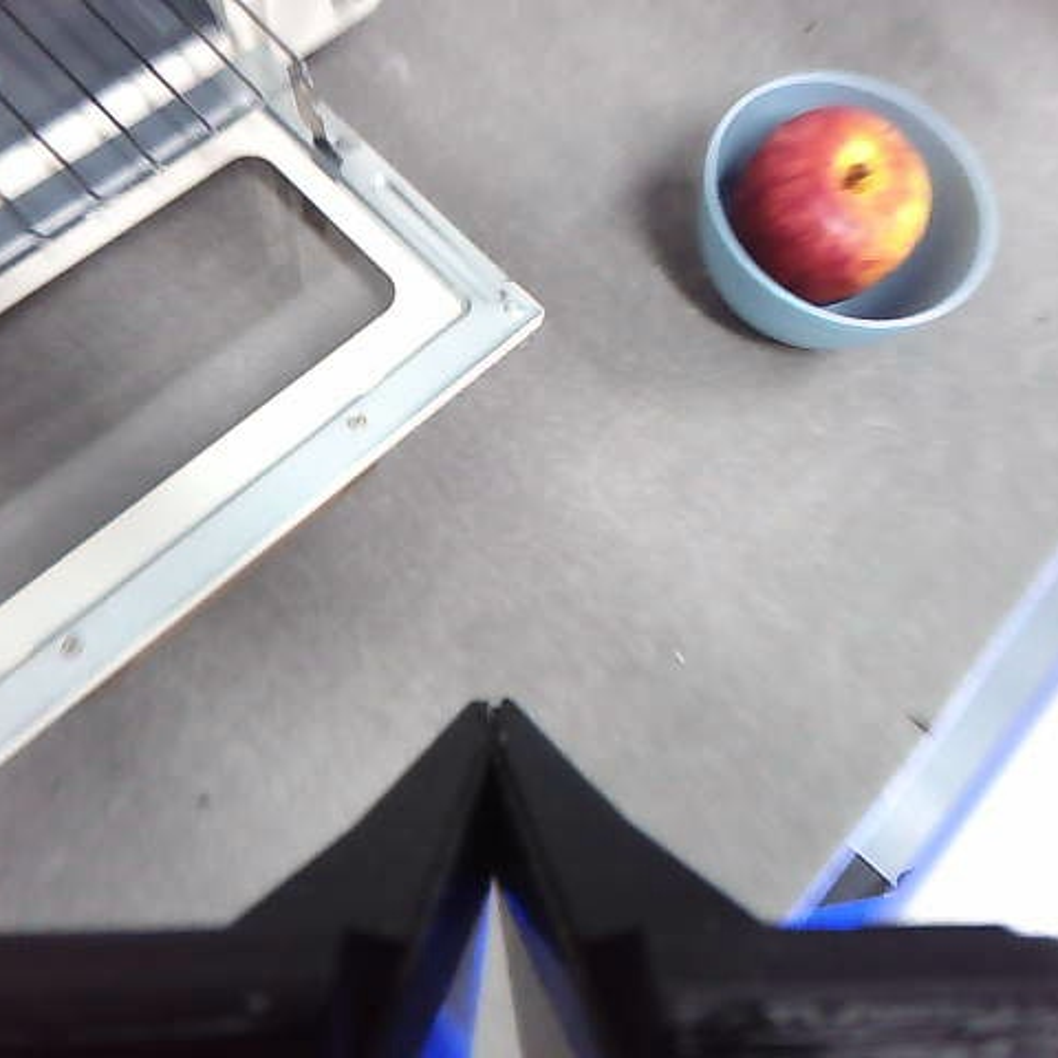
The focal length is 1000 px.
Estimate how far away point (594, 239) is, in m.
0.448
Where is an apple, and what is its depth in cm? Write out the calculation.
Pixel: (829, 208)
Opposite edges: (768, 137), (898, 266)
Size in pixels = √((898 − 768)² + (266 − 137)²) = 183 px
Real size ≈ 7.3 cm
Depth = focal length × real size ÷ size in pixels = 1000 × 7.3 ÷ 183 = 39.9 cm
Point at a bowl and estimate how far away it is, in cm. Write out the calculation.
Pixel: (951, 258)
Opposite edges: (702, 209), (995, 209)
Size in pixels = 995 − 702 = 293 px
Real size ≈ 12.2 cm
Depth = focal length × real size ÷ size in pixels = 1000 × 12.2 ÷ 293 = 41.6 cm
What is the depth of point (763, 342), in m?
0.443
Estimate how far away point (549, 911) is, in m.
0.082
